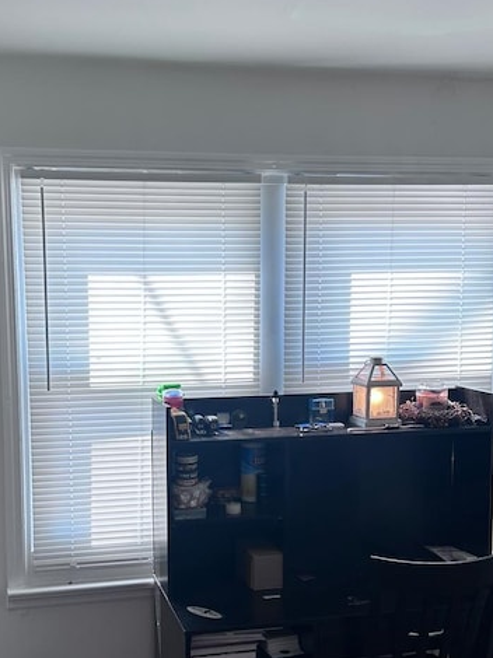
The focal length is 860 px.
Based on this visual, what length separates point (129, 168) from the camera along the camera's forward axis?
2.86m

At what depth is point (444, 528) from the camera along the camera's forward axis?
3.07 metres

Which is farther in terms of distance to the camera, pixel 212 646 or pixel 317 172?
pixel 317 172

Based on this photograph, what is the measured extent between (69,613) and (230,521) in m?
0.66

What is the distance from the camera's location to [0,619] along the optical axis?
279cm

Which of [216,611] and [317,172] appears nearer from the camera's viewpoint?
[216,611]

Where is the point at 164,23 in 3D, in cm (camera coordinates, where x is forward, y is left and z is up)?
(241, 23, 83)

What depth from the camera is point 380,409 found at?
9.46 feet

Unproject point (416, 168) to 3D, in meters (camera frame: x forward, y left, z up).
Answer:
(3.13, -0.60, 0.56)

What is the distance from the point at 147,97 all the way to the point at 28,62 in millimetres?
392

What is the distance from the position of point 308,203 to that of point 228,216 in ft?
0.95

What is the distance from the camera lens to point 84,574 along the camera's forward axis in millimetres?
2896

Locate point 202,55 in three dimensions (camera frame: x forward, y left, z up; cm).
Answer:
(275, 14, 85)

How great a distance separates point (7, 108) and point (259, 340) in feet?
3.72

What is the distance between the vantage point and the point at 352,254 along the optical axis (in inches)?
123

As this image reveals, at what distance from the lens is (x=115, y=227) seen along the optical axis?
289 cm

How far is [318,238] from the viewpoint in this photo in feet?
10.1

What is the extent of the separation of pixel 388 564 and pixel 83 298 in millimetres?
1310

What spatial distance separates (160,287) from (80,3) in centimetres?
100

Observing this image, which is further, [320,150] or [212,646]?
[320,150]

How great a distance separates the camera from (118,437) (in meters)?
2.93
